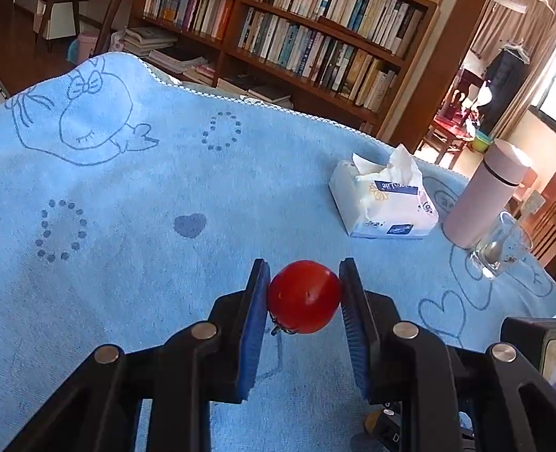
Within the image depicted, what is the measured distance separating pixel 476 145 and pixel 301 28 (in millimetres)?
3434

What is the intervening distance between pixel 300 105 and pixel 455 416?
5.009 ft

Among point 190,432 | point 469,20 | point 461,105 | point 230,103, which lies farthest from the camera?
point 461,105

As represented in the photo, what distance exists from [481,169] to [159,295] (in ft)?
1.31

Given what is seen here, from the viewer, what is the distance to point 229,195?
0.35 m

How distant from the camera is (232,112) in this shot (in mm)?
440

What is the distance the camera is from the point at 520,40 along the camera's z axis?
3.17m

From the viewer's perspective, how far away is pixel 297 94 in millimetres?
1429

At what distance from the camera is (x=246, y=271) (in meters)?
0.29

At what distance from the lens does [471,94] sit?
248.0cm

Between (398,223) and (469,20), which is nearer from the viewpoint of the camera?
(398,223)

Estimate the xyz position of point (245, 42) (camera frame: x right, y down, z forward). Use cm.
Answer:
(-17.0, -85.3, 136.7)

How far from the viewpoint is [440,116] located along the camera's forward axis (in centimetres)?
262.2

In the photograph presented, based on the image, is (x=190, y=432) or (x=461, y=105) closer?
(x=190, y=432)

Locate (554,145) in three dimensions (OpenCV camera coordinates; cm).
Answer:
(281.1, -73.1, 238.7)

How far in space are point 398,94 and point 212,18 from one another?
1.00m

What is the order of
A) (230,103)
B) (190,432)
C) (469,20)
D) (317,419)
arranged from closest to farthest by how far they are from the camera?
(190,432)
(317,419)
(230,103)
(469,20)

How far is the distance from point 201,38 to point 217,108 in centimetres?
127.4

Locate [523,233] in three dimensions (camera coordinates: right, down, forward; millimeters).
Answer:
(366, 23, 393)

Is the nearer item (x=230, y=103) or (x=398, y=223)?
(x=398, y=223)

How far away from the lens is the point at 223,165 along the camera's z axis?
1.259 ft

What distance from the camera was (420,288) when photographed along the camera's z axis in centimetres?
34.1

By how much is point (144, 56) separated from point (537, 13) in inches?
196.32
